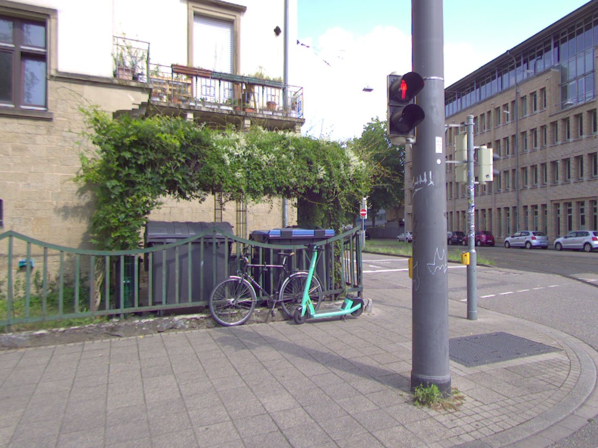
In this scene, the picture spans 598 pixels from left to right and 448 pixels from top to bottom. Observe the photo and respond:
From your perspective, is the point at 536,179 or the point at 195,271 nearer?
the point at 195,271

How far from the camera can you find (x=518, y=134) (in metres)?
39.4

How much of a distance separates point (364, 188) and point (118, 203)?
3.97 meters

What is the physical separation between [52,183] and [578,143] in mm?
36704

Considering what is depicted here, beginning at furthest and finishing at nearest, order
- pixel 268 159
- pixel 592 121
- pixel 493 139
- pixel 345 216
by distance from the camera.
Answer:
pixel 493 139, pixel 592 121, pixel 345 216, pixel 268 159

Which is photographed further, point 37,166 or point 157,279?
point 37,166

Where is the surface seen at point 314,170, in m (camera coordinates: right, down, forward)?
(0.27, -0.88, 7.31)

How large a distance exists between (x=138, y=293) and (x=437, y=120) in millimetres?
5167

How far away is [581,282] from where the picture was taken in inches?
443

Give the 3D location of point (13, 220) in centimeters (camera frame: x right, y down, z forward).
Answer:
(-558, -6, 867)

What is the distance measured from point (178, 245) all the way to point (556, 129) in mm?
38873

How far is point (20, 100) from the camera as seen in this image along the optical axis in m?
8.92

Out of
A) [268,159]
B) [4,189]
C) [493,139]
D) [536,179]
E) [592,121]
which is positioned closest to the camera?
[268,159]

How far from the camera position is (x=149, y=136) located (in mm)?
6549

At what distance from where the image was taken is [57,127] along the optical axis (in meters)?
8.98

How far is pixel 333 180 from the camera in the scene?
7.39 meters

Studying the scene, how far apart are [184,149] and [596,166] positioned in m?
35.6

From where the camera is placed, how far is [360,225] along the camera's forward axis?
724 centimetres

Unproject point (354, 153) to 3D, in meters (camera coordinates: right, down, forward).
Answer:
(1.05, -1.26, 7.90)

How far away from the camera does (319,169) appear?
7345mm

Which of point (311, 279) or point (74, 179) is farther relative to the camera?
point (74, 179)

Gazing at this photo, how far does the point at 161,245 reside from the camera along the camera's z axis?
19.8ft

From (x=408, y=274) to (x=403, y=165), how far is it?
57.5 metres
